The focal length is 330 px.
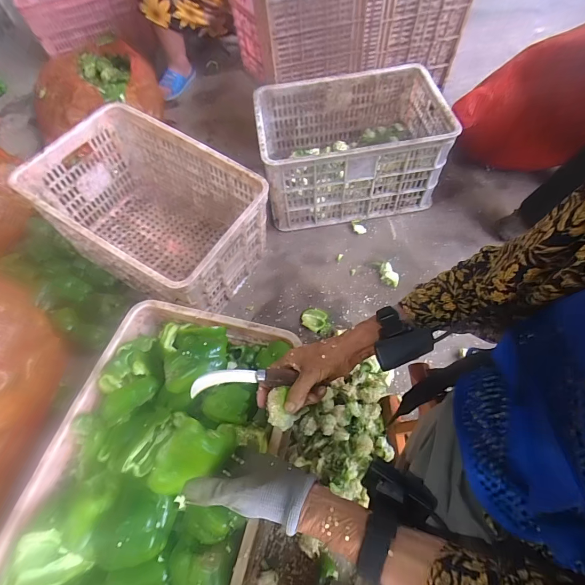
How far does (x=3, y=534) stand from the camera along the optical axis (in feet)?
1.688

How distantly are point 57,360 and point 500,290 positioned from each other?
937mm

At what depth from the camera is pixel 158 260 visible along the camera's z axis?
1102 millimetres

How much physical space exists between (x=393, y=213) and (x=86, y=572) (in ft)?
3.873

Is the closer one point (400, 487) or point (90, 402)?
point (400, 487)

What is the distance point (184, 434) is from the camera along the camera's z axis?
420mm

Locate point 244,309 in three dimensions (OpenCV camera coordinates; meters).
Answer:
(-0.149, 0.054, 1.035)

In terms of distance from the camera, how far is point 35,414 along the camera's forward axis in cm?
73.3

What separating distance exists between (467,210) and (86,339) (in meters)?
1.303

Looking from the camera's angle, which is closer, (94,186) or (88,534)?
(88,534)

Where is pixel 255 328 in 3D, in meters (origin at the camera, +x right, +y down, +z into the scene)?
(-0.072, 0.069, 0.641)

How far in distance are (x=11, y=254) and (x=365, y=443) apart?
1347 millimetres

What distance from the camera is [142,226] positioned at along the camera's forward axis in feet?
3.808

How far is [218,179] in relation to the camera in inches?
38.92

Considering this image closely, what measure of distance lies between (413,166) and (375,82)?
36.1 cm

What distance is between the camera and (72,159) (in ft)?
4.493

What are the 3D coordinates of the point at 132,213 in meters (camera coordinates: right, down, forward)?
(-0.566, -0.281, 1.184)

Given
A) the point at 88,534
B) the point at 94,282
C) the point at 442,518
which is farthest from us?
the point at 94,282

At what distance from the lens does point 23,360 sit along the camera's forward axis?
0.734 m

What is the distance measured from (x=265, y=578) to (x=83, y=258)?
1.031 meters

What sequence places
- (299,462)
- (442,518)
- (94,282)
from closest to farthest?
(442,518) → (299,462) → (94,282)

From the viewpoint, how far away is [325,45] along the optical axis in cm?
136.8

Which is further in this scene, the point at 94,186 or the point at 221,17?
the point at 221,17
